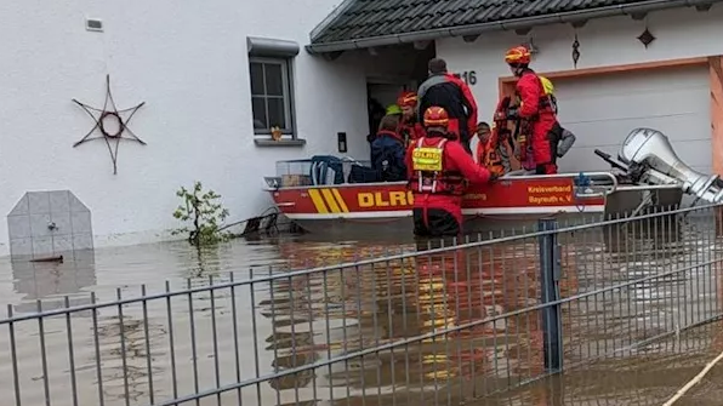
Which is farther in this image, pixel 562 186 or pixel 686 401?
pixel 562 186

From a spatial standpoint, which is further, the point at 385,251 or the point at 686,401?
the point at 385,251

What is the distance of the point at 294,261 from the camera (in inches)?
408

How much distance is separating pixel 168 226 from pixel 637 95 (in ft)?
19.3

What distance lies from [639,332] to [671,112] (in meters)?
8.52

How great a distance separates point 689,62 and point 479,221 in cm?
350

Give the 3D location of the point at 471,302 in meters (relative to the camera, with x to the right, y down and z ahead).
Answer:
(0.48, 0.43, 4.78)

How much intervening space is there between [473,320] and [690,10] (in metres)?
9.02

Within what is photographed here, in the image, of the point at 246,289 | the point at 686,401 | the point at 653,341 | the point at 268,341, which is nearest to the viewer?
the point at 686,401

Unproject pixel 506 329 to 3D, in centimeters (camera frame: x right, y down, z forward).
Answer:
(63, 55, 472)

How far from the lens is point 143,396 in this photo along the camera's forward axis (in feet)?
16.5

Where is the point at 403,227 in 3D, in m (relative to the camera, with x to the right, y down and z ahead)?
(0.46, 0.26, 11.96)

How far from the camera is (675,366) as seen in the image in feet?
15.8

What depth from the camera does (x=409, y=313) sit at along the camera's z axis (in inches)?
176

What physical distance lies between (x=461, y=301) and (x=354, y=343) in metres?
0.52

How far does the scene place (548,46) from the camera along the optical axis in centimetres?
1383

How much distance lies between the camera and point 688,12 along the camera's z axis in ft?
41.0

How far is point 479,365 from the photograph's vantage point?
4.78 metres

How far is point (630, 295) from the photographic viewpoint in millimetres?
5083

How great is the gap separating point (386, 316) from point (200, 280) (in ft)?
12.7

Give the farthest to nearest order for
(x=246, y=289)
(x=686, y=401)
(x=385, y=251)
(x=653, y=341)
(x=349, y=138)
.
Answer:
1. (x=349, y=138)
2. (x=385, y=251)
3. (x=246, y=289)
4. (x=653, y=341)
5. (x=686, y=401)

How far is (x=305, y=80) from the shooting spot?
14.9 metres

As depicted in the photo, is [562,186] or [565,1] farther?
[565,1]
